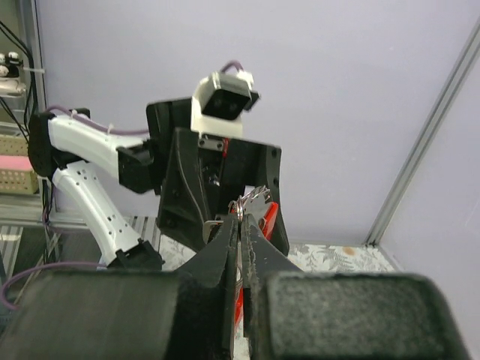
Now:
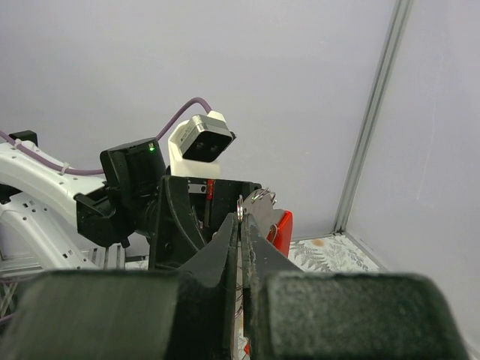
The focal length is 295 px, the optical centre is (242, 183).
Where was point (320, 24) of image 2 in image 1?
[393, 29]
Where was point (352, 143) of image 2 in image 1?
[402, 156]
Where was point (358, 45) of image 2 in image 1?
[429, 55]
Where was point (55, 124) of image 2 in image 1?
[121, 95]
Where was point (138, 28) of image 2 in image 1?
[211, 13]
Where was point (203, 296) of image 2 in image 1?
on the gripper
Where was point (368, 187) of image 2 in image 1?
[412, 205]
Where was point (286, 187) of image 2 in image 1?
[327, 189]
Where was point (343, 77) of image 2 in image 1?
[406, 87]
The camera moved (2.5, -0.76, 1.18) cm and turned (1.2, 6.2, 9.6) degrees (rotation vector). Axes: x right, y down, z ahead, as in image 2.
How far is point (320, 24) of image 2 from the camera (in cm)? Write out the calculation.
Same point in image 1: (393, 29)
Lens distortion: small
With the camera's turn undone = (393, 29) rotated by (-1.2, -6.2, -9.6) degrees = (328, 24)
Parallax in x = 328 − 320 = 8 px, too small to triangulate
Depth ≈ 73.6 cm
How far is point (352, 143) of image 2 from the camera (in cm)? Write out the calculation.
Same point in image 1: (402, 156)
Lens distortion: small
With the camera's turn undone = (402, 156) rotated by (-1.2, -6.2, -9.6) degrees = (357, 141)
Parallax in x = 357 − 352 = 5 px, too small to triangulate
Depth ≈ 93.2 cm
